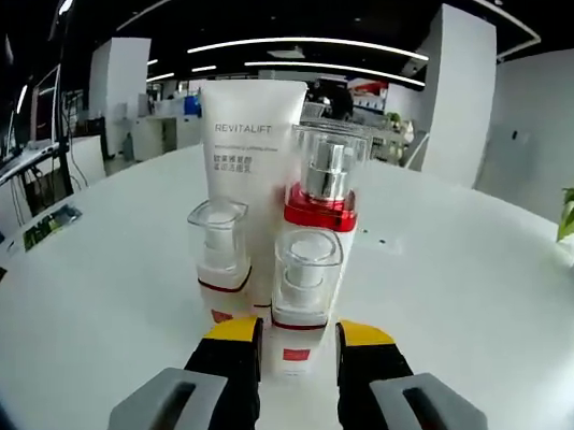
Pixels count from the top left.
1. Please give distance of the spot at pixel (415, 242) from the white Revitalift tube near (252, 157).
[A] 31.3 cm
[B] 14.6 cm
A
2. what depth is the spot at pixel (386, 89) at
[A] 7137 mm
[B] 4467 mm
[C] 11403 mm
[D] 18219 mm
B
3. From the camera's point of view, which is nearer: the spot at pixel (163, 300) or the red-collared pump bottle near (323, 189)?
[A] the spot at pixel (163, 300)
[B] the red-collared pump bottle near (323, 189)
B
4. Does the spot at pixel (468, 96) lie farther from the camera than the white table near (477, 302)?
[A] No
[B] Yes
B
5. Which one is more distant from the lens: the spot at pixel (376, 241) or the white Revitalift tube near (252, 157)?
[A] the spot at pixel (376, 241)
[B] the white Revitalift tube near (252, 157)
A
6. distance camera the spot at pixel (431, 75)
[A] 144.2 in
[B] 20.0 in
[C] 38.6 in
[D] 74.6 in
D
